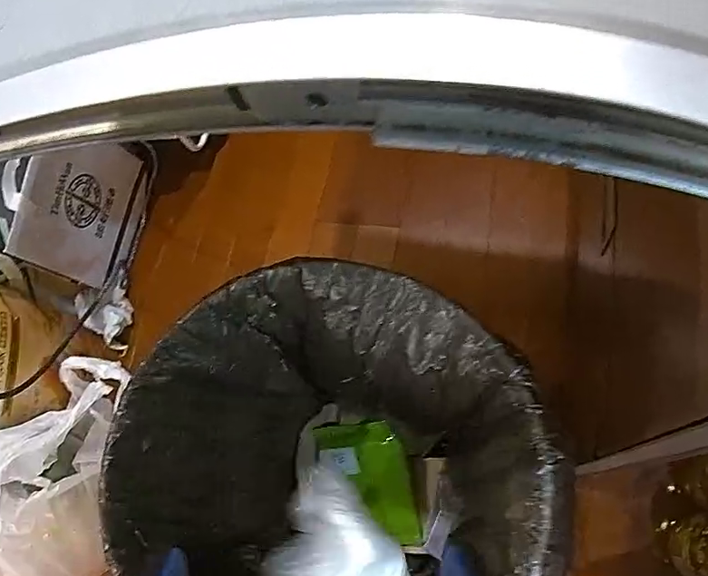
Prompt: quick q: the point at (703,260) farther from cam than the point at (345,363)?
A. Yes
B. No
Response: B

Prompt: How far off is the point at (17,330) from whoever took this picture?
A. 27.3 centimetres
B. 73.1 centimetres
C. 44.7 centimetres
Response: B

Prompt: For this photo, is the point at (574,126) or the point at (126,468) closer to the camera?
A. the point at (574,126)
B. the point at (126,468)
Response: A

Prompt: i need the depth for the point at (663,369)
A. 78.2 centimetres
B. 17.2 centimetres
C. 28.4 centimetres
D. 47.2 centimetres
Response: C

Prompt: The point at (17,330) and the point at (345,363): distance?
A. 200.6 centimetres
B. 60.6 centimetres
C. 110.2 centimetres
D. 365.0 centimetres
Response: B

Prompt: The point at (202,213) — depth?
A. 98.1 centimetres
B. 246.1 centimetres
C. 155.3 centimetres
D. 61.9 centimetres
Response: A

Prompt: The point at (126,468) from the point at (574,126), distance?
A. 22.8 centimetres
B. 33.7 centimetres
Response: B

